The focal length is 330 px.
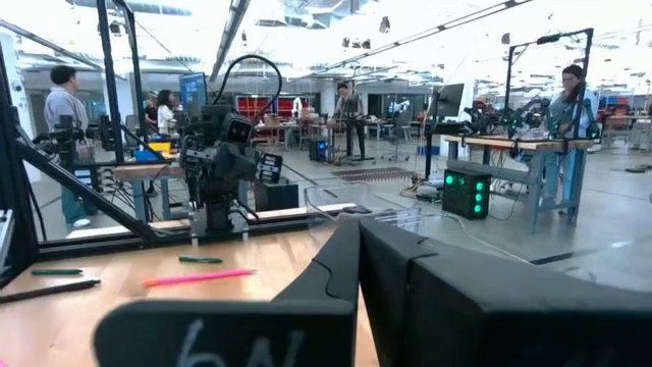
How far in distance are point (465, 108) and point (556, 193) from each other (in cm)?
182.6

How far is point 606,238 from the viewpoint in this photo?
3519mm

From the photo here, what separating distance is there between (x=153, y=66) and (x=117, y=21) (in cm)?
80.1

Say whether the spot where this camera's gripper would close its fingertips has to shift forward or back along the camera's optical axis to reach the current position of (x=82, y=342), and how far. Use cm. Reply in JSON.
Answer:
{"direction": "forward", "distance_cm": 29.8}

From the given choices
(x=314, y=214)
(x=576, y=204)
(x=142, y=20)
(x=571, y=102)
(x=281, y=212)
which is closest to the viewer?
(x=314, y=214)

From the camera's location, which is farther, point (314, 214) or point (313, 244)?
point (314, 214)

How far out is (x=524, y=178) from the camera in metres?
4.07

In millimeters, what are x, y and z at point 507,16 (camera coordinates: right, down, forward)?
(2720, -2457, 4851)

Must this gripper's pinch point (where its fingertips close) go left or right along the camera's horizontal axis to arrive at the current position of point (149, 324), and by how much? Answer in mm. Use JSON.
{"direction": "left", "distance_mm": 28}

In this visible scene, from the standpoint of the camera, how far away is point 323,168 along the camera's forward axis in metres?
5.24

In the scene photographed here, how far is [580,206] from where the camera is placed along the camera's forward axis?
4635 millimetres

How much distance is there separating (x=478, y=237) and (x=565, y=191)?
1487 millimetres

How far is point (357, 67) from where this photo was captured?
5.53 meters

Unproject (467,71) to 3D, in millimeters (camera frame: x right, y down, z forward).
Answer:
(2219, -1717, 5137)

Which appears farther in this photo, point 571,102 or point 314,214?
point 571,102

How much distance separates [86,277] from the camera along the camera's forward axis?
0.57 m

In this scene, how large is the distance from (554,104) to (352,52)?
3.28 m

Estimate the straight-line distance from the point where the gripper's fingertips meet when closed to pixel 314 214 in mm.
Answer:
749

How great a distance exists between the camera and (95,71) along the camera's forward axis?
187.36 inches

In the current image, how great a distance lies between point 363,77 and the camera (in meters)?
5.59

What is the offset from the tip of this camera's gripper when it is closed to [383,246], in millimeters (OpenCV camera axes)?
(3, -2, -29)

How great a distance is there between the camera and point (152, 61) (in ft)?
15.97

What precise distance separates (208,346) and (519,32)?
608.3 centimetres

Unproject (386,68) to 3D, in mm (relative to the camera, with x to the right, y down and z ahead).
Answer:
(1018, -1899, 5549)

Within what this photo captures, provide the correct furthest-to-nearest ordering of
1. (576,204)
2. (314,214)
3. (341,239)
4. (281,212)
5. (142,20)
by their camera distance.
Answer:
1. (142,20)
2. (576,204)
3. (281,212)
4. (314,214)
5. (341,239)

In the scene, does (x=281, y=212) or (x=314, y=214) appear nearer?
(x=314, y=214)

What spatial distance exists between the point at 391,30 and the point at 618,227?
416.7 centimetres
